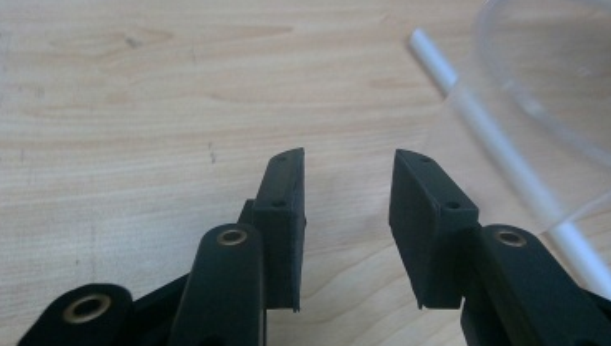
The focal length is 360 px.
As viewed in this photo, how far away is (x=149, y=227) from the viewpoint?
0.15m

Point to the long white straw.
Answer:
(504, 144)

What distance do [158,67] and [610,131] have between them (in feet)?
0.90

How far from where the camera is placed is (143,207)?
0.497 ft

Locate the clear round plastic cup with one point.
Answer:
(578, 86)

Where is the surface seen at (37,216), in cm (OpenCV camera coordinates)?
(-10.6, 1.7, 14.4)

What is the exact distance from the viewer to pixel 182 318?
0.184 ft

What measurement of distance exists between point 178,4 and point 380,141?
151 mm

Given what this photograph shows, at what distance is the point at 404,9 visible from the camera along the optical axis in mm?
255

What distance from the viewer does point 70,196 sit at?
149 millimetres

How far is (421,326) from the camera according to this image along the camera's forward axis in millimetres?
142

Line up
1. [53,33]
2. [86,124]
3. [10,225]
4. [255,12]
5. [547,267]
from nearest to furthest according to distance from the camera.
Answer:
[547,267]
[10,225]
[86,124]
[53,33]
[255,12]

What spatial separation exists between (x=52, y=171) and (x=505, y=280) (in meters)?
0.17

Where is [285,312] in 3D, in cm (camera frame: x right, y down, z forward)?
(-0.8, 5.3, 13.9)

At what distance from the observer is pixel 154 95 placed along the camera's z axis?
0.18 m

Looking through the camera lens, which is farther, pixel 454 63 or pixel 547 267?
pixel 454 63

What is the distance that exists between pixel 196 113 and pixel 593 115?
0.805 ft

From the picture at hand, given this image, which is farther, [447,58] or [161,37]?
[447,58]

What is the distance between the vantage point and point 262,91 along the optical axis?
0.637ft
